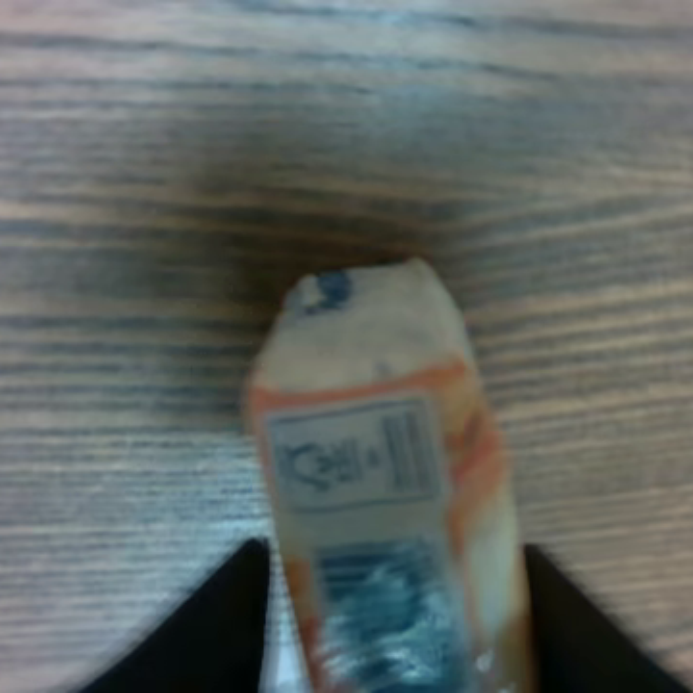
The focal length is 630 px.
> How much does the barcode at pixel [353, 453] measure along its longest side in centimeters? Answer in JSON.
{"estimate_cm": 1.8}
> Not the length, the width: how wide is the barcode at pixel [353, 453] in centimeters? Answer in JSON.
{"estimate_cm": 1.1}
